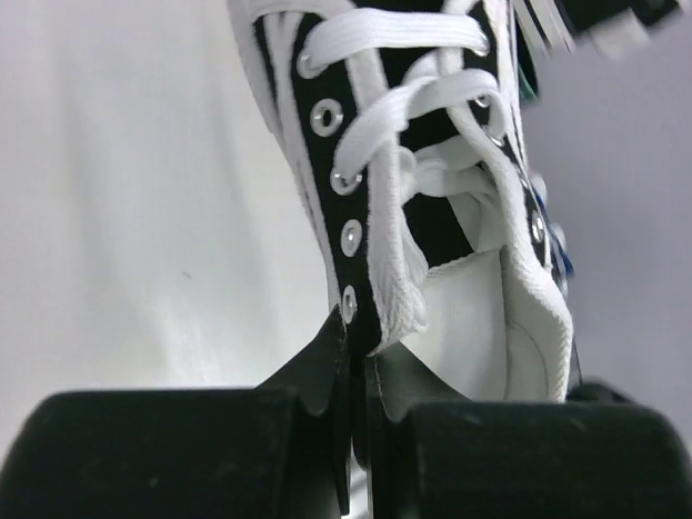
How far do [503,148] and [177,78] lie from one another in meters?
0.289

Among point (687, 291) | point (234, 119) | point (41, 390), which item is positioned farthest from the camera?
point (687, 291)

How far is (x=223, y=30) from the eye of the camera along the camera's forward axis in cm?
35.8

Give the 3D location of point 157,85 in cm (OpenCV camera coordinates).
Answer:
(-13.6, -12.6, 31.4)

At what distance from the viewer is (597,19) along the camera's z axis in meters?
0.287

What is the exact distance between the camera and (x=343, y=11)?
10.2cm

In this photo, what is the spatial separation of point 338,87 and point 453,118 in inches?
1.21

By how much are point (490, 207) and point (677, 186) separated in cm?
73.4

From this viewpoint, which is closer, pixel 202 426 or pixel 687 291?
pixel 202 426

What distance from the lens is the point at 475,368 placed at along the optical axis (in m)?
0.130

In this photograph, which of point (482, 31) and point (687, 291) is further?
point (687, 291)

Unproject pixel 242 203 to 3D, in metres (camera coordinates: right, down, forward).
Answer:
(-0.083, -0.045, 0.350)

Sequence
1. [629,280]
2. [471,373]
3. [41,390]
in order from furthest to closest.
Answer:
[629,280]
[41,390]
[471,373]

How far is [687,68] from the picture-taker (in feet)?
2.119

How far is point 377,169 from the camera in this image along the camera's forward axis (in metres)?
0.096

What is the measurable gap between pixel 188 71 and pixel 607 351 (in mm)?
786

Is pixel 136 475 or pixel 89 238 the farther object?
pixel 89 238

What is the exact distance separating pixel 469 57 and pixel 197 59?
0.945 ft

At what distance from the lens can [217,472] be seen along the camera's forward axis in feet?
0.102

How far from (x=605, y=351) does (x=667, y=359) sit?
9.0 centimetres

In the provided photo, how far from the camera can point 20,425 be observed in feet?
0.777

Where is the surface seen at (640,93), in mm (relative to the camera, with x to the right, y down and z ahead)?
(481, -271, 690)

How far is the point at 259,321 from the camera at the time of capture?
1.135ft
